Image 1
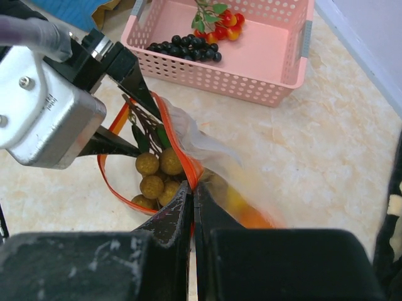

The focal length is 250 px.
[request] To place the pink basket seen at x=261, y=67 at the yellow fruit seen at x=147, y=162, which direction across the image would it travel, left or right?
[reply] left
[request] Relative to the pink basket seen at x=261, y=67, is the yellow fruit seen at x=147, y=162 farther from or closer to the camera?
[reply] closer
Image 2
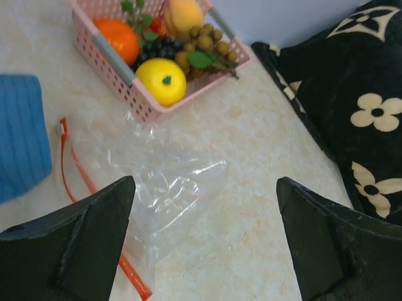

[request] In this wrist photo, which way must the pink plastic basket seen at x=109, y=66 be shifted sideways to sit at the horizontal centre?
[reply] right
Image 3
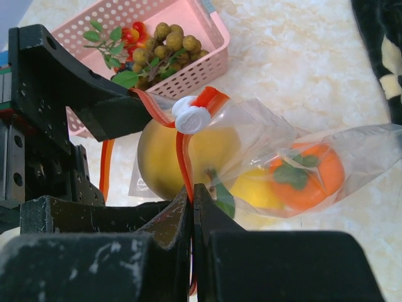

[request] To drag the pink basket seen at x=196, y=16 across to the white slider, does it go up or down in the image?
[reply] down
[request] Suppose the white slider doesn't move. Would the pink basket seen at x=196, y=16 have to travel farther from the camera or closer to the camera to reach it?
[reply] closer
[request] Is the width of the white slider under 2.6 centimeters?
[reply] Yes.
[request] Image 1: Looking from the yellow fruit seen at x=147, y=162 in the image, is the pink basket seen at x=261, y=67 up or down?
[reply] up
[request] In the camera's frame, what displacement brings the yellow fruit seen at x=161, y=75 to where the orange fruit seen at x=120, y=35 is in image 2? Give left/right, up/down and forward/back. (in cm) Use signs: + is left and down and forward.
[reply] [6.9, -7.2, 3.2]
